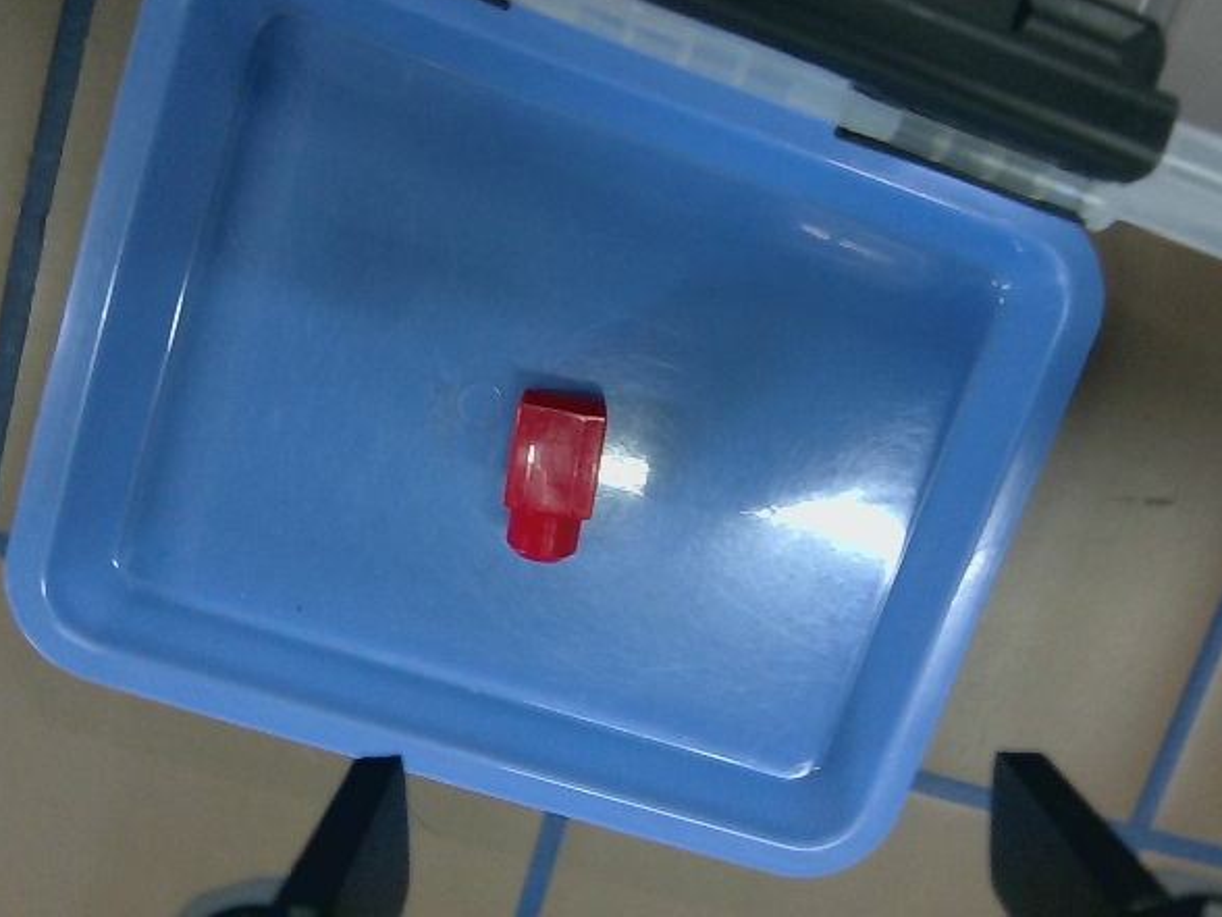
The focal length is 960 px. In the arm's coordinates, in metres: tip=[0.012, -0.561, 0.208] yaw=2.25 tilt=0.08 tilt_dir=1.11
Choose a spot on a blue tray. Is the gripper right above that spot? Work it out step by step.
Blue tray: pixel (395, 204)
Where the gripper would land: (642, 475)
Error right in the picture: about -0.088 m
Error up in the picture: about 0.102 m
Picture right, in the arm's axes = (cos(yaw), sin(yaw)) = (cos(2.25), sin(2.25)) = (-0.628, 0.778)
Picture up, in the arm's axes = (-sin(yaw), cos(yaw)) = (-0.778, -0.628)
Move = error right * picture right + error up * picture up = -0.088 * (-0.628, 0.778) + 0.102 * (-0.778, -0.628) = (-0.024, -0.133) m
Goal = tip + move = (0.012, -0.561) + (-0.024, -0.133) = (-0.012, -0.694) m
Distance to move = sqrt((-0.024)^2 + (-0.133)^2) = 0.135 m
Lined up (within 0.02 m)? 0.135 >= 0.02, so no
